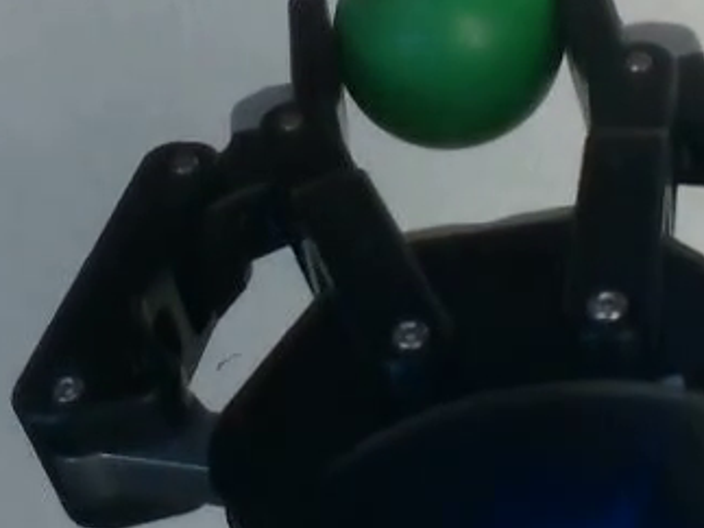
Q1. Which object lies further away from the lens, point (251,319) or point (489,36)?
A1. Point (251,319).

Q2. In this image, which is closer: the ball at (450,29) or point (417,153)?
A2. The ball at (450,29).

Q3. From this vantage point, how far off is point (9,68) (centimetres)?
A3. 53.8 centimetres.

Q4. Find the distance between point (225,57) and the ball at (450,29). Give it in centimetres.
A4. 34.3 centimetres.

